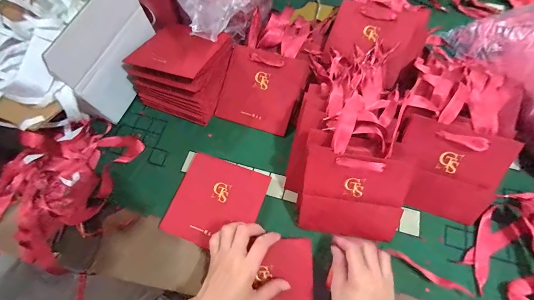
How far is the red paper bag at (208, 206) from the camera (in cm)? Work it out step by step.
Opposite edges: (233, 163), (198, 245)
Real size ≈ 14.5 cm
Apparent size = √((233 − 198)² + (245 − 163)²) = 89 px
Focal length ≈ 260 px
Distance from the camera = focal length × real size / apparent size = 260 × 14.5 / 89 = 42.4 cm
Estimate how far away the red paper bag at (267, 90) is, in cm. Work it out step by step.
Opposite edges: (273, 52), (251, 127)
Real size ≈ 14.6 cm
Apparent size = √((273 − 251)² + (127 − 52)²) = 78 px
Distance from the camera = focal length × real size / apparent size = 260 × 14.6 / 78 = 48.7 cm
